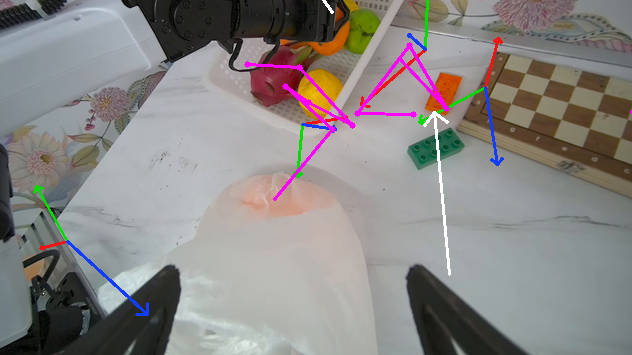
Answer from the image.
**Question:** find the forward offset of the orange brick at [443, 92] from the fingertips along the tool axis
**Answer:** roughly 30.1 cm

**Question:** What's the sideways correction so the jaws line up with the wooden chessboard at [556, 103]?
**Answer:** right by 34.3 cm

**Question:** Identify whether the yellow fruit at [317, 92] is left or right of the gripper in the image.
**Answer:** right

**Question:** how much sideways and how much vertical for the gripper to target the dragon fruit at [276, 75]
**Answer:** left by 2.0 cm; up by 1.0 cm

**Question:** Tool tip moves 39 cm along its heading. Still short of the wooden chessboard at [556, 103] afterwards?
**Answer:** no

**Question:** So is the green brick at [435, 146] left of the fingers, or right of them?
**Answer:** right

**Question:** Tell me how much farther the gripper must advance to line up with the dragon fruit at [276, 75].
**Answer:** roughly 34.5 cm

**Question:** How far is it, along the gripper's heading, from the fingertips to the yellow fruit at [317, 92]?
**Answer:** roughly 29.5 cm

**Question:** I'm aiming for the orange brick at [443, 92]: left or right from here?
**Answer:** right

